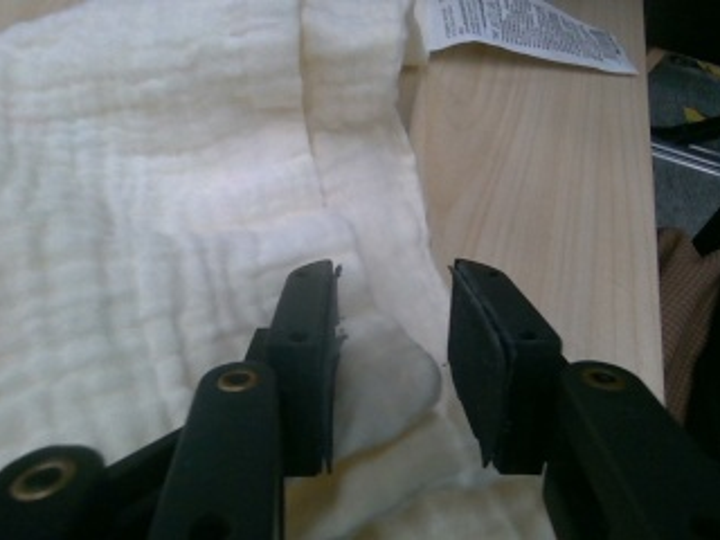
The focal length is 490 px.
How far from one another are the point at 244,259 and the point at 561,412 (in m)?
0.066

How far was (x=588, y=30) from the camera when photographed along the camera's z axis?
0.216 meters

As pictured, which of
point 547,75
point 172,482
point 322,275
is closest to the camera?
point 172,482

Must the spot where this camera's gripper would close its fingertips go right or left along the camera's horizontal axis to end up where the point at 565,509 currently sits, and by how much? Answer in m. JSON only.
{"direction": "right", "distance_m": 0.023}

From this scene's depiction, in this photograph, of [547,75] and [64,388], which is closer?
[64,388]

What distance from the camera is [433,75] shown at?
0.183 meters

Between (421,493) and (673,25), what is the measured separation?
61.26 inches

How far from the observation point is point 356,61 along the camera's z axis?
0.148 metres

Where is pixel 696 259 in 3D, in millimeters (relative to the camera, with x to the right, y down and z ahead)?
(166, -5, 244)

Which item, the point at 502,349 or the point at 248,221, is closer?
the point at 502,349

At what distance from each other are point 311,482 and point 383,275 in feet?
0.171

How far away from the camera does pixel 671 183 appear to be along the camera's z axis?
1.186 meters

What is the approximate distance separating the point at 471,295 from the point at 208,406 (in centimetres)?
5.0

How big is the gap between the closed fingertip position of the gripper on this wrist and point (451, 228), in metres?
0.046

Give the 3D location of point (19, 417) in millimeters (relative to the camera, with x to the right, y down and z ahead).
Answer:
(-65, 28, 91)

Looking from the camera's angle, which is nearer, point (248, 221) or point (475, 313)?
point (475, 313)

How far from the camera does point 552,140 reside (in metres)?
0.177

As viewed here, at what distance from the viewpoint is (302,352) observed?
0.071m

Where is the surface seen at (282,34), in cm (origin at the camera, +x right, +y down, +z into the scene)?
(-2.2, -6.7, 13.7)

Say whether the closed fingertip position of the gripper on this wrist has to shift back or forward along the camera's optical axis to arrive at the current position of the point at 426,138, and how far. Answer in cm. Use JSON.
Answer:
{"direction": "forward", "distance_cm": 5.2}

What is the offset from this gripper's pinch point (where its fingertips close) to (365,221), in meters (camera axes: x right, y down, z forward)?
(-0.005, -0.021, 0.025)

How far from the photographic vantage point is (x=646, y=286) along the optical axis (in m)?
0.151

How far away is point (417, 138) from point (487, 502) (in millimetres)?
113

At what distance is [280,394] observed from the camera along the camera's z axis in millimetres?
70

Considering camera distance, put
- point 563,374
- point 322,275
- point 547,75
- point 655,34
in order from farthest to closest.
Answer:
1. point 655,34
2. point 547,75
3. point 322,275
4. point 563,374

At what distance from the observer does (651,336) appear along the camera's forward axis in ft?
0.469

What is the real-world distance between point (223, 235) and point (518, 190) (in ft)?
0.331
